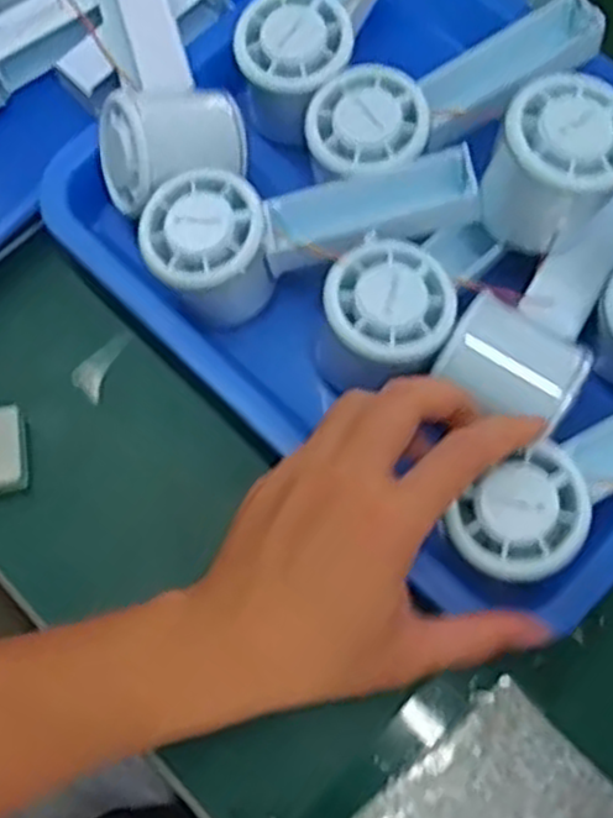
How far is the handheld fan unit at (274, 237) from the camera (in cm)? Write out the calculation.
Opposite edges: (137, 246), (478, 212)
Actual span ≈ 16.1 cm
Apparent span = sqrt((478 - 137)^2 + (246 - 212)^2) = 343 px
Focal length ≈ 900 px
Depth = focal length * actual span / apparent span = 900 * 16.1 / 343 = 42.2 cm
